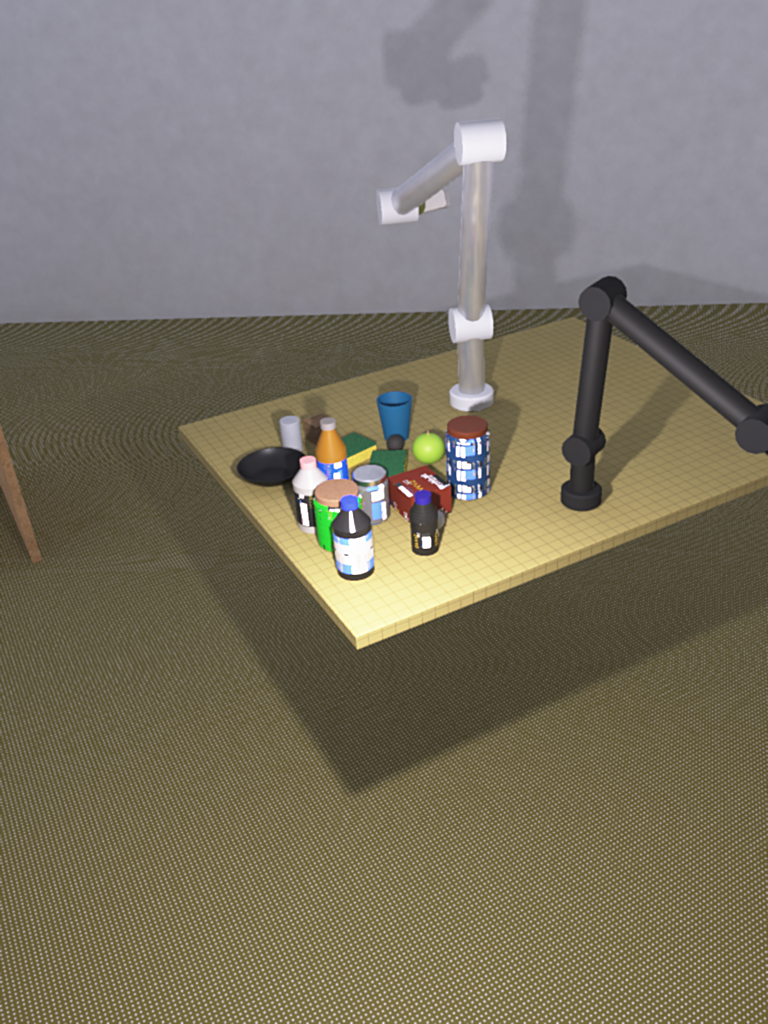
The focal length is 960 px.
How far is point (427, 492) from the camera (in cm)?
172.2
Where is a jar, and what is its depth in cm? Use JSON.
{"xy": [468, 457], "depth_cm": 185.4}
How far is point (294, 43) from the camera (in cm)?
461.4
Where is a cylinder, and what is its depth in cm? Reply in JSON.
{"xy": [291, 432], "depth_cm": 209.4}
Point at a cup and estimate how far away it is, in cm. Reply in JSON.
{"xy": [395, 413], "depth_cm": 209.1}
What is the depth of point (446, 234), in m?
5.036
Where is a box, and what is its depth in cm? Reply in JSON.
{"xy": [415, 482], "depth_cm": 186.2}
